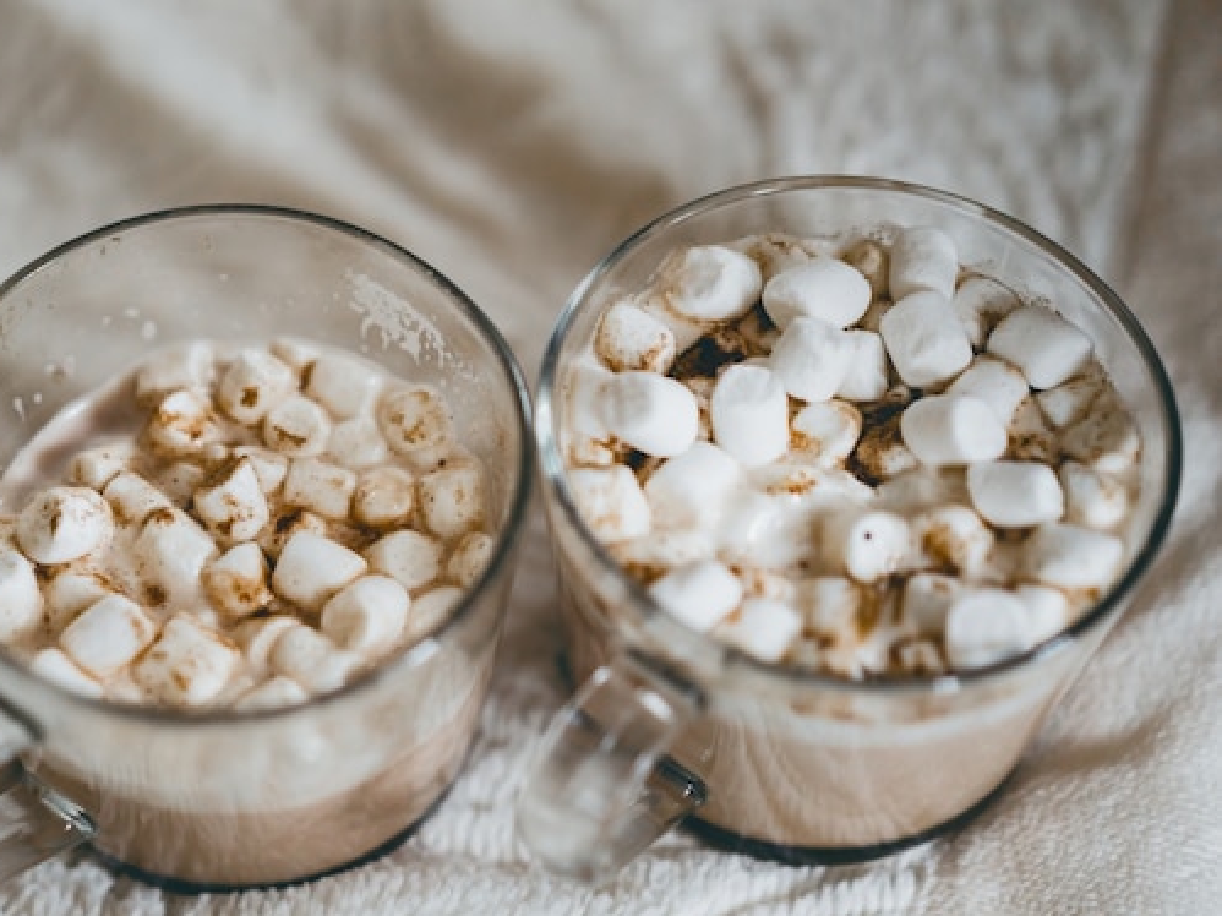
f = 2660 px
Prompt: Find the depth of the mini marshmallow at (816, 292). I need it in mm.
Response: 375

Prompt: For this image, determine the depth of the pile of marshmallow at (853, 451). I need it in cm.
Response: 37.3

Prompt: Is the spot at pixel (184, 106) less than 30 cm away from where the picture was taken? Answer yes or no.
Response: No.

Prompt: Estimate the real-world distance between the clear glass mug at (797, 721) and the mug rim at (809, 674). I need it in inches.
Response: 0.6

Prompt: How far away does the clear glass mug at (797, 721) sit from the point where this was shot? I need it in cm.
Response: 34.8

